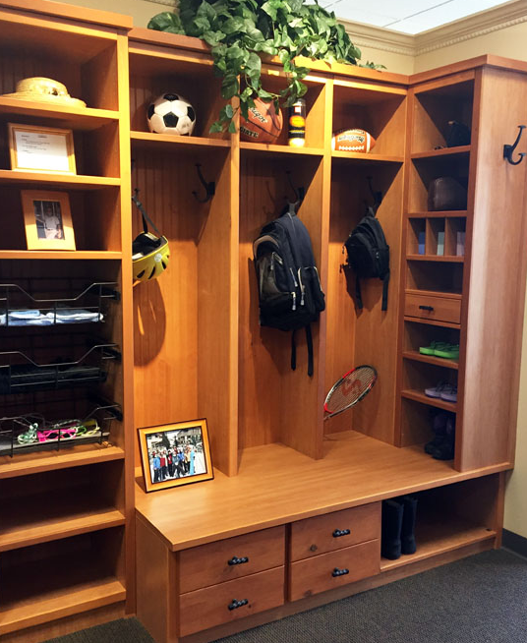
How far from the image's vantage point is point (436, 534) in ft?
10.6

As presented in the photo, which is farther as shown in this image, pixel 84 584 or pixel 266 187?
pixel 266 187

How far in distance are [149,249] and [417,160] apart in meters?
1.48

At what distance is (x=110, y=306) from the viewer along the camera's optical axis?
2.58 meters

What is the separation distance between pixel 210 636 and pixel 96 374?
1.09 meters

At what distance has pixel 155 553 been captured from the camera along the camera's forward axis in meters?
2.43

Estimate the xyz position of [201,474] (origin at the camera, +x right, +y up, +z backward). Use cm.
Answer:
(-28, -67, -287)

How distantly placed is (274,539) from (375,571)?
581 mm

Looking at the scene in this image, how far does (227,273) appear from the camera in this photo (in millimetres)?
2809

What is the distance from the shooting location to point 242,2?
2648 mm

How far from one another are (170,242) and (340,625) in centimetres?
180

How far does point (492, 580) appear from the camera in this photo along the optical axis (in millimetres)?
2987

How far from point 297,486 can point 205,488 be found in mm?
399

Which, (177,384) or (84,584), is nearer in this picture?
(84,584)

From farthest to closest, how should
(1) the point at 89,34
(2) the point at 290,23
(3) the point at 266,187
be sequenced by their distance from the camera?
1. (3) the point at 266,187
2. (2) the point at 290,23
3. (1) the point at 89,34

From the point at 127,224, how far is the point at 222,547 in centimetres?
126

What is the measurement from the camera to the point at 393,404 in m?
3.42

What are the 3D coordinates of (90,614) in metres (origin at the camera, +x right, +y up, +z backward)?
(-0.68, -1.15, -2.55)

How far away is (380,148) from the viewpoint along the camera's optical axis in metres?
3.41

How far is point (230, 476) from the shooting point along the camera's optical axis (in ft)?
9.53

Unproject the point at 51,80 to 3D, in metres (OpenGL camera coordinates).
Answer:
(-0.78, 0.89, -2.39)

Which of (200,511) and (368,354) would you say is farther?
(368,354)

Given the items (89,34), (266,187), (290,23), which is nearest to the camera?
(89,34)
